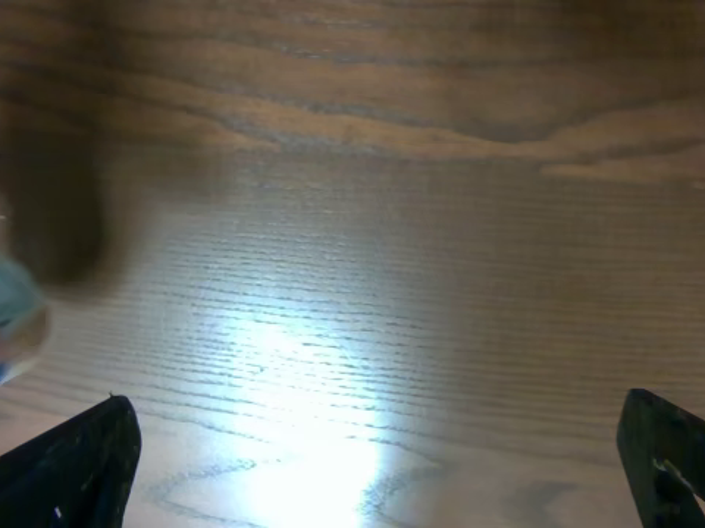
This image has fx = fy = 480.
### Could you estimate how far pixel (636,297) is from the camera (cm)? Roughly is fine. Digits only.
25

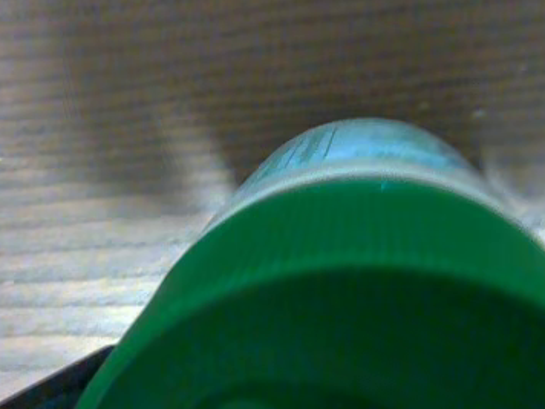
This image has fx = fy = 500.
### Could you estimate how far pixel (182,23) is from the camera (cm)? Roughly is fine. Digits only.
12

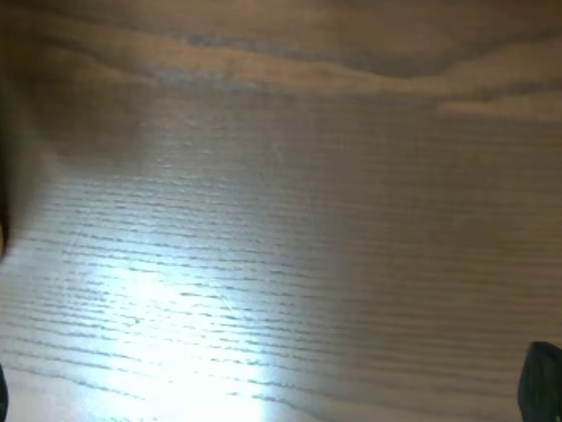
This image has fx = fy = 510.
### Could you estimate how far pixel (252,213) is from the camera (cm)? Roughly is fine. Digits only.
26

